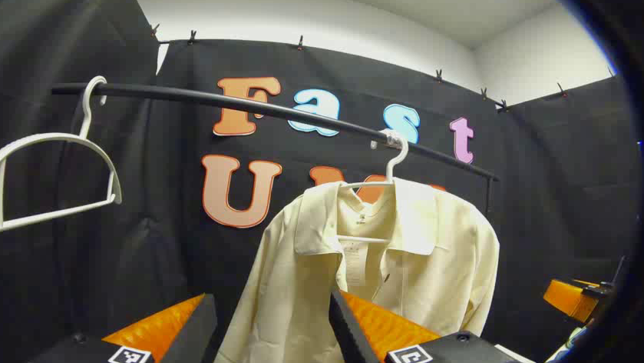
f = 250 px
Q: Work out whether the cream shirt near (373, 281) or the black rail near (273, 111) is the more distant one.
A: The cream shirt.
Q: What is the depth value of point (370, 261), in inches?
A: ~14.6 inches.
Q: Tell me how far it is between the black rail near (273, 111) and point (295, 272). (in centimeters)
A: ~27.3 centimeters.
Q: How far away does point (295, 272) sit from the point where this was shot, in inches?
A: ~14.3 inches.
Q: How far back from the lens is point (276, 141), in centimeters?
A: ~94.6 centimeters.
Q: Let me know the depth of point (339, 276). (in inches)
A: ~12.0 inches.
